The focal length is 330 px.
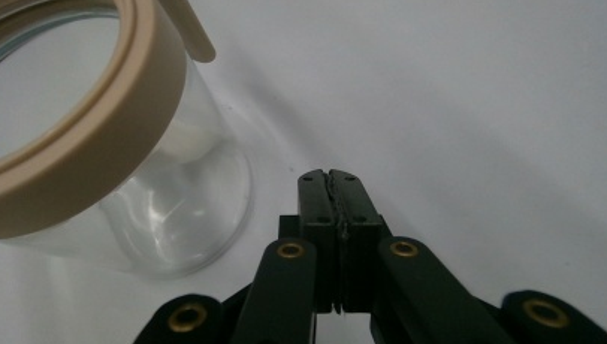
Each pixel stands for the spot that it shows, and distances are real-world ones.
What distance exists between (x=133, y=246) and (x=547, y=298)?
0.15 meters

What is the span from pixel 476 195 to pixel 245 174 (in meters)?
0.10

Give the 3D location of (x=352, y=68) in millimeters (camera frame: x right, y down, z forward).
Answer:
(27, -57, 179)

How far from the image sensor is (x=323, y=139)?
0.534ft

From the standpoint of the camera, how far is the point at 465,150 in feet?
0.50

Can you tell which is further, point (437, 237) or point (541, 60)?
point (541, 60)

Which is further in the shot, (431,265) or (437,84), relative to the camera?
(437,84)

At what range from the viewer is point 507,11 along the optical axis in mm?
184

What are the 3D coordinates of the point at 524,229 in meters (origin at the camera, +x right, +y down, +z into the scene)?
(0.090, 0.024, 0.133)

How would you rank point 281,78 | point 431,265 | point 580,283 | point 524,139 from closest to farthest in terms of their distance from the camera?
point 431,265 → point 580,283 → point 524,139 → point 281,78

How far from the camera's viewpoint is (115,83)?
7.0 cm

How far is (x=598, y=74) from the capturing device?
160 mm

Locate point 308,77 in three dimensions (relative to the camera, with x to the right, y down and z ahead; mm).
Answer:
(3, -53, 180)

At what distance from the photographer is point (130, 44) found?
0.07 meters

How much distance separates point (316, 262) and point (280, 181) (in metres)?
0.09

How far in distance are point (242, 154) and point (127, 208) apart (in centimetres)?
6.2

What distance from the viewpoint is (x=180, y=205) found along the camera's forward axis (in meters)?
0.16

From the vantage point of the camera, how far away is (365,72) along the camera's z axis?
17.7 centimetres

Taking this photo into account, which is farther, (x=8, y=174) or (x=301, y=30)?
(x=301, y=30)

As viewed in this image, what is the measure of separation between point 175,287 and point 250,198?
2.01 inches

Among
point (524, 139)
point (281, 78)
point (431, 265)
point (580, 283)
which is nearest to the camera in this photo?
point (431, 265)

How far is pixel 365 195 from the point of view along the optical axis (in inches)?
3.49

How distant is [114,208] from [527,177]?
0.630 feet
